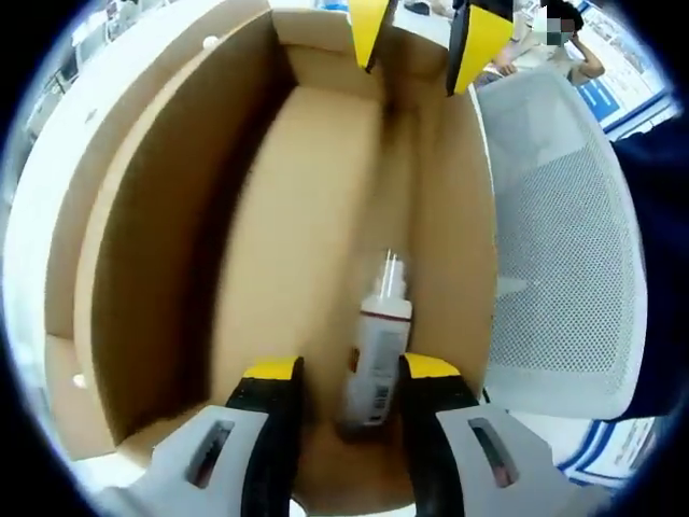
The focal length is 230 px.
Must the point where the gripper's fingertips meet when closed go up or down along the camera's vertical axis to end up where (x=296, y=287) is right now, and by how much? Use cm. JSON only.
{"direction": "up", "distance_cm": 3.1}

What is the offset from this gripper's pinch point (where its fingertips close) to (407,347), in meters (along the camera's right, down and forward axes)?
(0.037, 0.006, 0.007)

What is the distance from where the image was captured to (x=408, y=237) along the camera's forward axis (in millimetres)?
164

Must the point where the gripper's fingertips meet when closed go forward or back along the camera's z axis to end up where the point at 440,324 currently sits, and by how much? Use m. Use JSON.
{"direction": "back", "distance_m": 0.018}

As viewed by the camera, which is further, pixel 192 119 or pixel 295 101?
pixel 295 101

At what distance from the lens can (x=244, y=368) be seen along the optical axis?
4.81 inches

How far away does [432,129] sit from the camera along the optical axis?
15.0 centimetres

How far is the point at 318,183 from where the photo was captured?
158 mm

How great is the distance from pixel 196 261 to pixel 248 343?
63 millimetres

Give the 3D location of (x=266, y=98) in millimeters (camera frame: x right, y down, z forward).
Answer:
(-79, -143, 159)

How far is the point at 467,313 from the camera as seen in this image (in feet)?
0.287

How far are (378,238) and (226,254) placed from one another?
0.346 ft

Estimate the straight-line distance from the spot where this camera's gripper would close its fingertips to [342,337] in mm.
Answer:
18

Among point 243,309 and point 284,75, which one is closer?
point 243,309

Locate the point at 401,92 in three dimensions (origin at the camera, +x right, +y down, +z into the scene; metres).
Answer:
(0.046, -0.156, 0.172)

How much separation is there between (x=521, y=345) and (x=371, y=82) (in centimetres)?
29.5

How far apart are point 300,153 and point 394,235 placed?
9.5 cm

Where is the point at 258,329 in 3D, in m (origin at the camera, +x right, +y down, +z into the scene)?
(-0.060, 0.046, 0.130)

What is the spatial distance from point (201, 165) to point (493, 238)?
0.159 meters

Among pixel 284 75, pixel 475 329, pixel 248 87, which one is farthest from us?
pixel 284 75

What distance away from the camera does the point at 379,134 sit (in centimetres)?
17.8

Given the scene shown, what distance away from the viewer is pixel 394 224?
0.165m

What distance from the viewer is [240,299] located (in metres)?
0.131

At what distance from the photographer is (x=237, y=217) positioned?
0.139 meters

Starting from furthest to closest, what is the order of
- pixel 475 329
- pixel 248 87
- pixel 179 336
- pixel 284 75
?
pixel 284 75
pixel 248 87
pixel 179 336
pixel 475 329

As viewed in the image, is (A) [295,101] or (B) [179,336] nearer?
(B) [179,336]

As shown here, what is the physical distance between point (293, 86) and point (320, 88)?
0.027 meters
